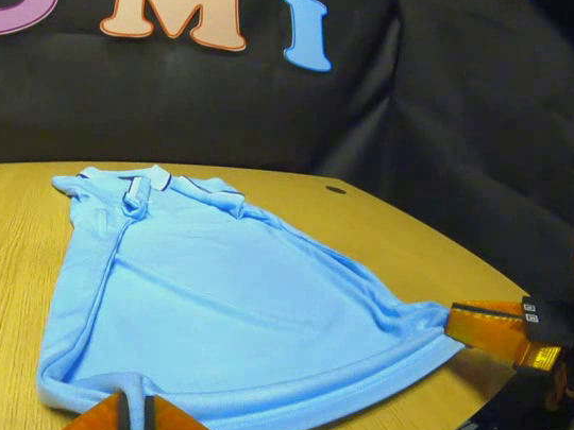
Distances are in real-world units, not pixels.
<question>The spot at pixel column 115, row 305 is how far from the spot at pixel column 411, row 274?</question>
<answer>approx. 398 mm</answer>
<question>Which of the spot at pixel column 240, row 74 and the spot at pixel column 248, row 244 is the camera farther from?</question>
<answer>the spot at pixel column 240, row 74</answer>
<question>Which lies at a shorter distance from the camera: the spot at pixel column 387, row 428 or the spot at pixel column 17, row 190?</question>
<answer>the spot at pixel column 387, row 428</answer>
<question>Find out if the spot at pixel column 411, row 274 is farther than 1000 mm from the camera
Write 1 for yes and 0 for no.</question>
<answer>0</answer>
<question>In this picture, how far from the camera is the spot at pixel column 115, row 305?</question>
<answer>approx. 229 mm</answer>
